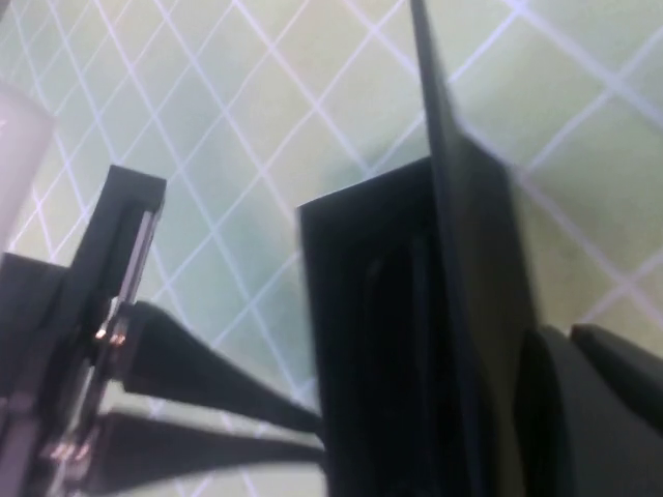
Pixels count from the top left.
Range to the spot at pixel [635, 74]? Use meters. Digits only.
0.236
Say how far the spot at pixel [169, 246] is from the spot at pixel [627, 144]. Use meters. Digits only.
0.250
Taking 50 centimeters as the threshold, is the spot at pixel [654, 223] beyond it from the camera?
No.
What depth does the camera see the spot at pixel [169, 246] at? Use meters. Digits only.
0.373
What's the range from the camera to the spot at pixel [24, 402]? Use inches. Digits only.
6.5
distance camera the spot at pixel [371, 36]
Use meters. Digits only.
0.320
